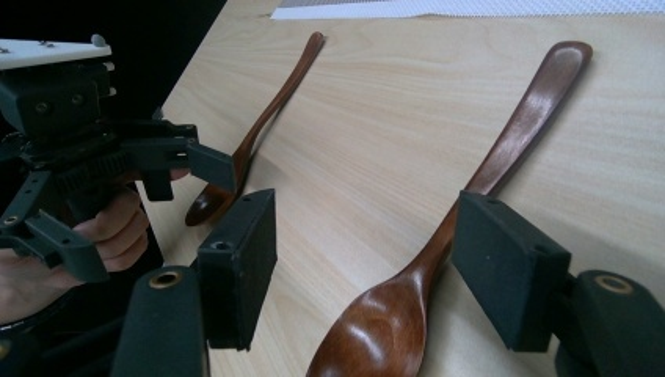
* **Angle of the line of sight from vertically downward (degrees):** 48
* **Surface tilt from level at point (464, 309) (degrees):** 0
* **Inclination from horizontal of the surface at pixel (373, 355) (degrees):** 6
